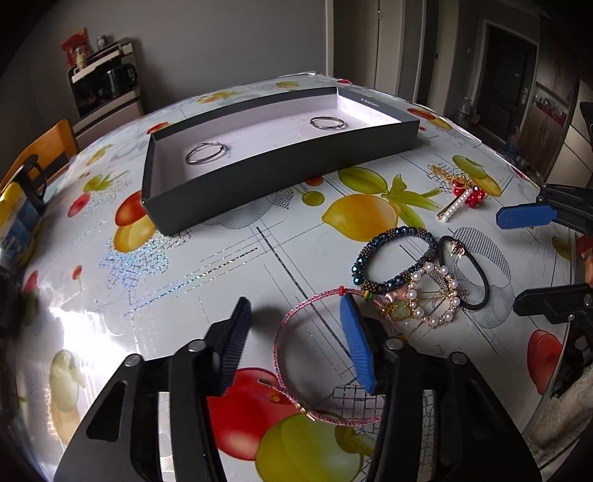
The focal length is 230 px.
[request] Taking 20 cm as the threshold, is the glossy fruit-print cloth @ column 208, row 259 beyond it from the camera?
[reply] No
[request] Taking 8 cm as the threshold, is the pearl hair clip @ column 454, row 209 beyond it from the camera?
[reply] Yes
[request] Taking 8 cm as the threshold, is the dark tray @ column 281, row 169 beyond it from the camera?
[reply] Yes
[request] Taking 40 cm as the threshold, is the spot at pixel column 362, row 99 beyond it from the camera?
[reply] No
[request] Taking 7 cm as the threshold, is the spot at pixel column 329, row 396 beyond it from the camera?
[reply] Yes
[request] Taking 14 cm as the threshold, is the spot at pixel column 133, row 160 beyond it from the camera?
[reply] Yes
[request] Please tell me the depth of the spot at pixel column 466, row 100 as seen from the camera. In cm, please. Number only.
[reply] 212.1
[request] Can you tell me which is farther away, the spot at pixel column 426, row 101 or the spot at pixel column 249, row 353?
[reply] spot at pixel column 426, row 101
